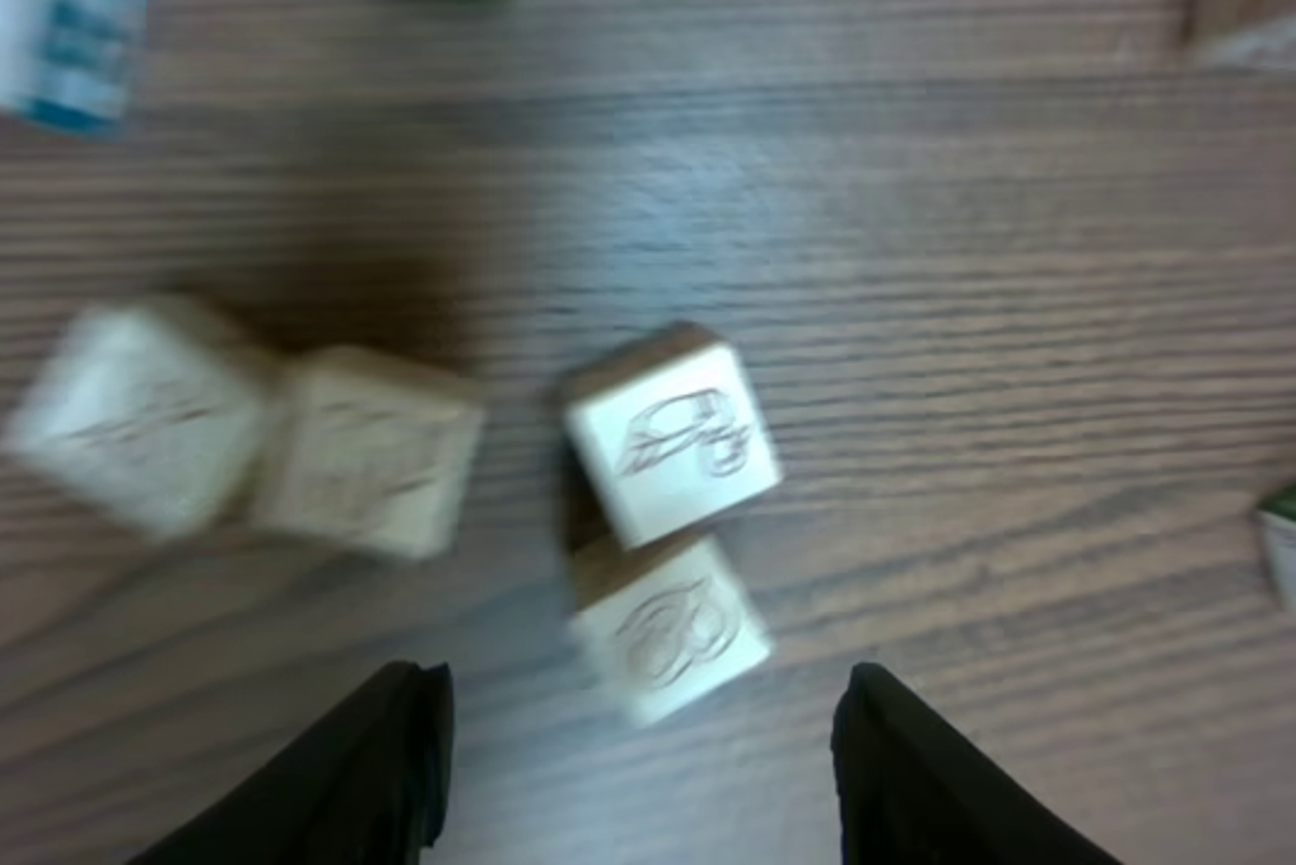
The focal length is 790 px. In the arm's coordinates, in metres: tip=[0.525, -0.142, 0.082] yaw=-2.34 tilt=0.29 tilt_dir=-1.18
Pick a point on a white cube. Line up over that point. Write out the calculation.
White cube: pixel (666, 624)
Spot straight below the gripper: (567, 509)
Offset right in the picture ≈ 0.017 m
Offset up in the picture ≈ -0.014 m
Picture right, in the arm's axes = (cos(yaw), sin(yaw)) = (cos(-2.34), sin(-2.34)) = (-0.696, -0.718)
Picture up, in the arm's axes = (-sin(yaw), cos(yaw)) = (0.718, -0.696)
Move = offset right * picture right + offset up * picture up = 0.017 * (-0.696, -0.718) + (-0.014) * (0.718, -0.696) = (-0.022, -0.002) m
Target = tip + move = (0.525, -0.142) + (-0.022, -0.002) = (0.503, -0.144) m
Length of the move = sqrt((-0.022)^2 + (-0.002)^2) = 0.022 m
Lined up before moving (within 0.02 m)? 0.022 >= 0.02, so no
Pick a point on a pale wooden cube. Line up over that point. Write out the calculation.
Pale wooden cube: pixel (383, 417)
Spot straight below the gripper: (567, 509)
Offset right in the picture ≈ -0.034 m
Offset up in the picture ≈ 0.026 m
Picture right, in the arm's axes = (cos(yaw), sin(yaw)) = (cos(-2.34), sin(-2.34)) = (-0.696, -0.718)
Picture up, in the arm's axes = (-sin(yaw), cos(yaw)) = (0.718, -0.696)
Move = offset right * picture right + offset up * picture up = -0.034 * (-0.696, -0.718) + 0.026 * (0.718, -0.696) = (0.042, 0.006) m
Target = tip + move = (0.525, -0.142) + (0.042, 0.006) = (0.567, -0.136) m
Length of the move = sqrt(0.042^2 + 0.006^2) = 0.042 m
Lined up before moving (within 0.02 m)? 0.042 >= 0.02, so no
